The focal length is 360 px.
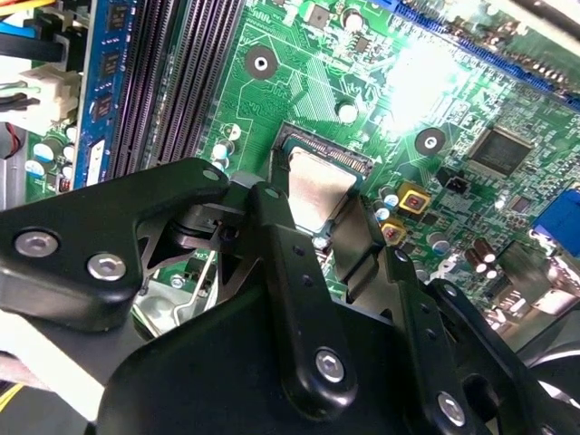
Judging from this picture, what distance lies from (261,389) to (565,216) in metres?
0.159

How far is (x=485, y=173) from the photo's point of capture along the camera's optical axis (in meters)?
0.155

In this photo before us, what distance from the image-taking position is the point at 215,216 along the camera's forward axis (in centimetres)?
10.9

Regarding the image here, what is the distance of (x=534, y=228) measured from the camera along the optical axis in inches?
6.59

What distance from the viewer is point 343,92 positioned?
0.139 m

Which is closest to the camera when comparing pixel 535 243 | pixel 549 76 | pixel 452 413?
pixel 452 413

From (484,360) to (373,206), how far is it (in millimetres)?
78

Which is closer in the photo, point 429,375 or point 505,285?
point 429,375

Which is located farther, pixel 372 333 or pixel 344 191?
pixel 344 191

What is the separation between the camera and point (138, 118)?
0.140 m

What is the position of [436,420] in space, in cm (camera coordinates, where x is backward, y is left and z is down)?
(-6.4, -2.7, 3.7)

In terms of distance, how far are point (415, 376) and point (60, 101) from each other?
13.9cm

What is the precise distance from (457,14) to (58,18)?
0.118 meters

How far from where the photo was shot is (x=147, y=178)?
0.309 feet

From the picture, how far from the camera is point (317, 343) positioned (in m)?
0.067

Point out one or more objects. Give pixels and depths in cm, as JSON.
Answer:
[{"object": "cpu", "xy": [316, 186], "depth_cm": 15.4}]

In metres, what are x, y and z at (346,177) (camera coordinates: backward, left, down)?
(-0.152, -0.024, -0.016)

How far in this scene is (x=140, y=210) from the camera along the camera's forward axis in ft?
0.270
